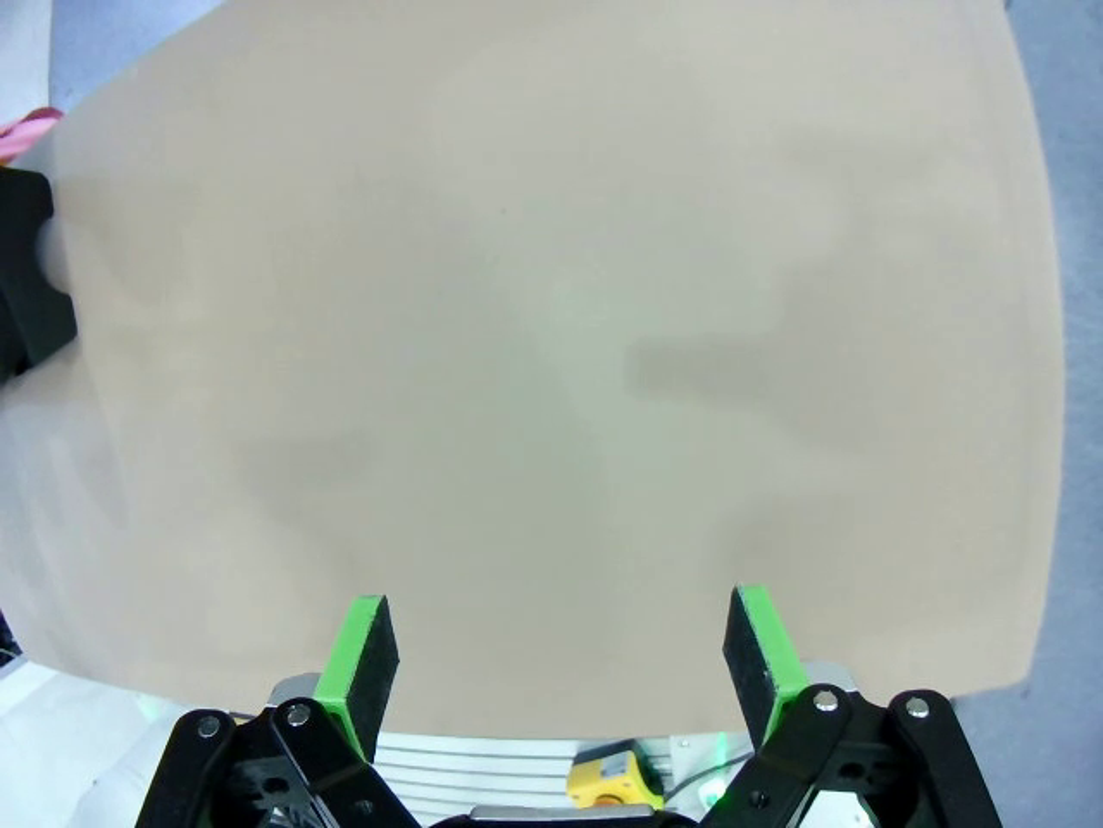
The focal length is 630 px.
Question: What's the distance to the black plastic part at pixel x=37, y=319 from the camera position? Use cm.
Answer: approx. 39.9 centimeters

